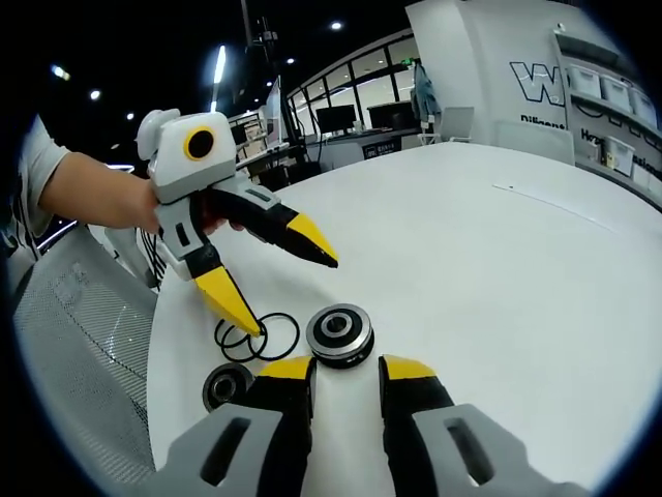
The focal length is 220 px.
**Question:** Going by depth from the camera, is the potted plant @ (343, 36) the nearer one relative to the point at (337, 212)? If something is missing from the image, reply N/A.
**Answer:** N/A

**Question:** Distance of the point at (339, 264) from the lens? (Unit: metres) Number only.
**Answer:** 0.22

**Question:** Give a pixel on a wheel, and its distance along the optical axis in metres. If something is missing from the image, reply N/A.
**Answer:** (341, 333), 0.12 metres

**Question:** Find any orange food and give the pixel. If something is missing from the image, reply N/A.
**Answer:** N/A

